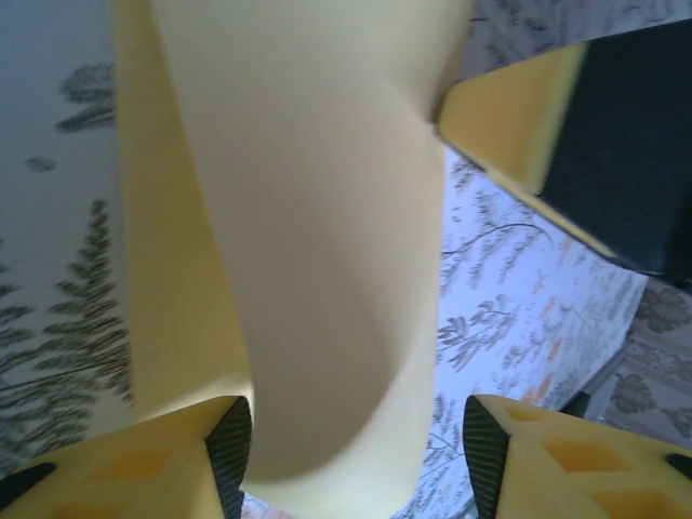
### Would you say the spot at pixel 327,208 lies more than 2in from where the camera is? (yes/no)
Yes.

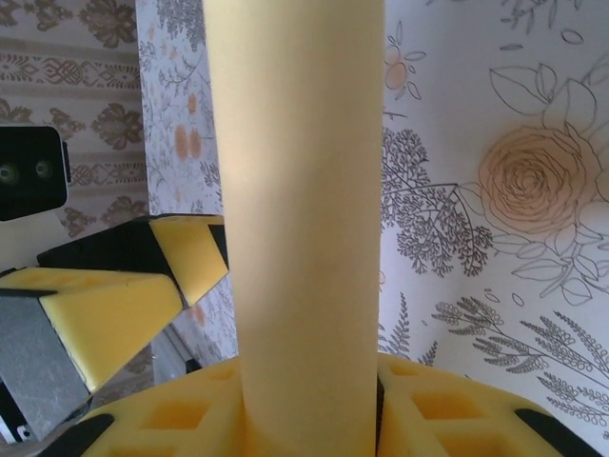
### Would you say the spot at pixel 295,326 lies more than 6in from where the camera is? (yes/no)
No.

